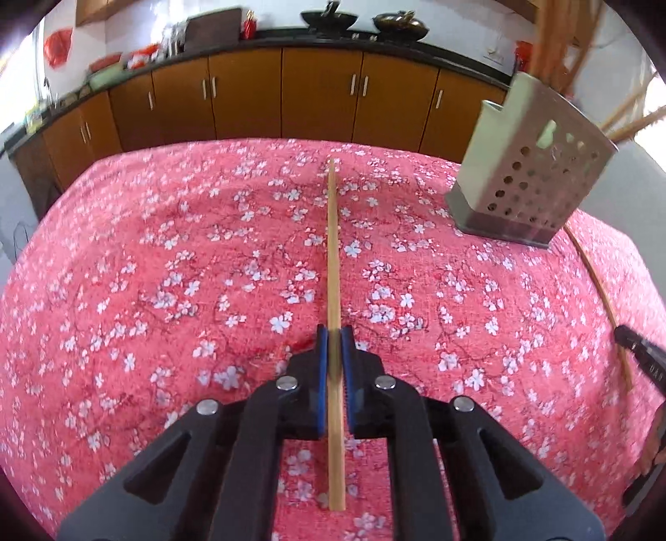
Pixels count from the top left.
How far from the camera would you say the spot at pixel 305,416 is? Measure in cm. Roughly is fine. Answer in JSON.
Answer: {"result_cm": 6}
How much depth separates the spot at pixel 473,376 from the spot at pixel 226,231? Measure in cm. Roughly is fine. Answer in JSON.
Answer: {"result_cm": 5}
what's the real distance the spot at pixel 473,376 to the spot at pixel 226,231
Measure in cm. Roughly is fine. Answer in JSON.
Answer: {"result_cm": 19}
